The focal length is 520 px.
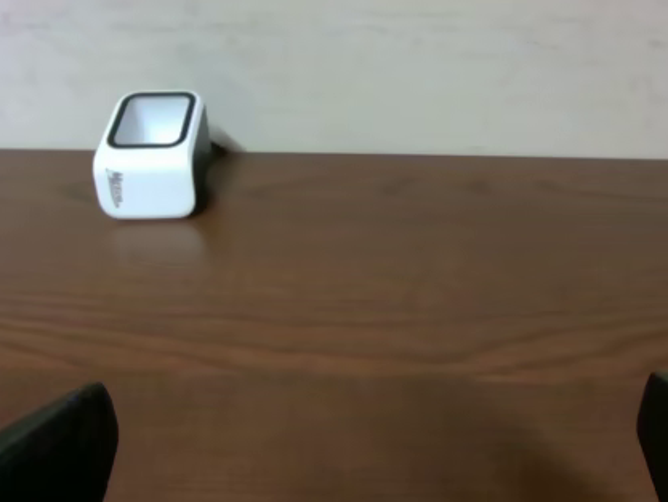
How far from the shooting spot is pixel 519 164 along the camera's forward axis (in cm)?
56.7

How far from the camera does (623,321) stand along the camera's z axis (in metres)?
0.35

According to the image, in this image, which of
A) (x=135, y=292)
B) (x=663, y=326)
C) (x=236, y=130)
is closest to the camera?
(x=663, y=326)

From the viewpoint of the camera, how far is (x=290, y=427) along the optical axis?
0.29 m

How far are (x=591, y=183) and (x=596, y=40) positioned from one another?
147mm

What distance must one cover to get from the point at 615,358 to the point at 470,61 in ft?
1.14

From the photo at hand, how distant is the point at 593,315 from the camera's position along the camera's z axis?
0.35 m

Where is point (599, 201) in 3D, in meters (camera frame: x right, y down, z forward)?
(0.262, -0.049, 0.493)

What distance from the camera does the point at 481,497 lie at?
0.25 meters

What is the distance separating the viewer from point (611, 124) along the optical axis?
55.7cm

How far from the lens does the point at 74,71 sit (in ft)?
1.92

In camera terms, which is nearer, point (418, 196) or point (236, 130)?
point (418, 196)

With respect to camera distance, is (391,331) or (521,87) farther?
(521,87)

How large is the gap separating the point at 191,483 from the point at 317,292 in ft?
0.53

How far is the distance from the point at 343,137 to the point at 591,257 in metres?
0.30

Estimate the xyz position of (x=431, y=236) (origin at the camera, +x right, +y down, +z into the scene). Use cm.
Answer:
(8.5, -1.3, 44.6)

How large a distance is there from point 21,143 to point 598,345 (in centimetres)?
65.7

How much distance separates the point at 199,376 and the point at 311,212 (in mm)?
209

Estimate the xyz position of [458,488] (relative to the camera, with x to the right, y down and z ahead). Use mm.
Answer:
(62, 116, 254)

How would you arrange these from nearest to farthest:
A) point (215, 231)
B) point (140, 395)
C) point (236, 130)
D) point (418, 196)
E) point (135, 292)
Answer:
point (140, 395), point (135, 292), point (215, 231), point (418, 196), point (236, 130)

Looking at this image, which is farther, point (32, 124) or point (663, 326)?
point (32, 124)

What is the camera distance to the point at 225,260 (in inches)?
16.90

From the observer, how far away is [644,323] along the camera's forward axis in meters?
0.34
